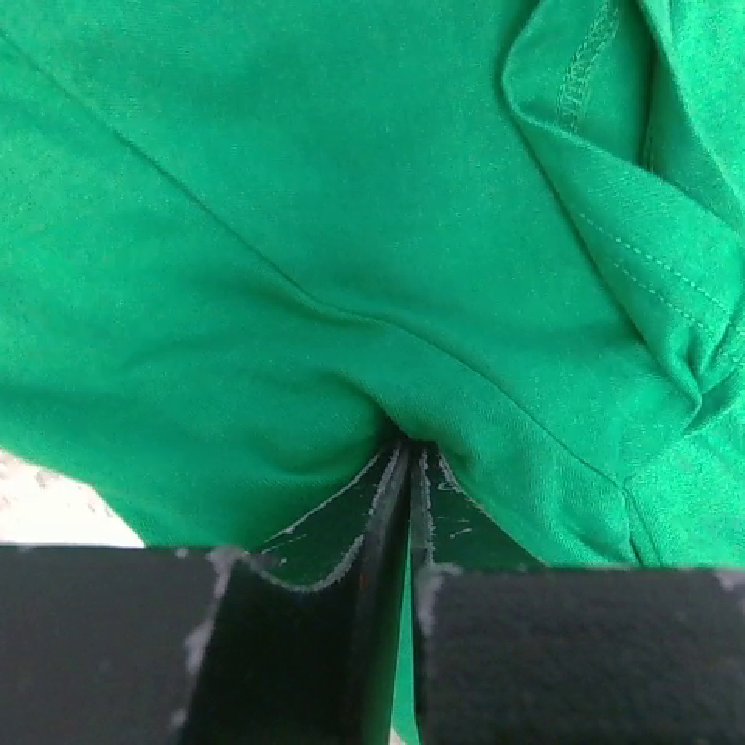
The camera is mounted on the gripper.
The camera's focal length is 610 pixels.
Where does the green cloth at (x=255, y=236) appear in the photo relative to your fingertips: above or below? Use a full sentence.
In the photo, the green cloth at (x=255, y=236) is above the fingertips.
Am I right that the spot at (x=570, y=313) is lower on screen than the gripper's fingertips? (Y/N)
N.
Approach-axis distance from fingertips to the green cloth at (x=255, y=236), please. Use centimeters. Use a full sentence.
The remaining forward travel before the fingers are even with the green cloth at (x=255, y=236) is 1.8 cm.
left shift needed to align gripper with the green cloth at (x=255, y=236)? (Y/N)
Y
